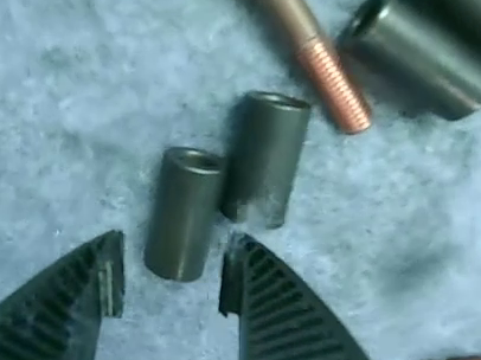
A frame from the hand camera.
- the dark sleeve span across: 1.7 centimeters
- range to the dark sleeve: 14.1 centimeters
- the dark sleeve measured length: 3.6 centimeters
- distance from the dark sleeve at pixel (183, 213) to the copper bolt at pixel (275, 11): 5.7 centimeters
- camera range to the copper bolt: 13.2 centimeters
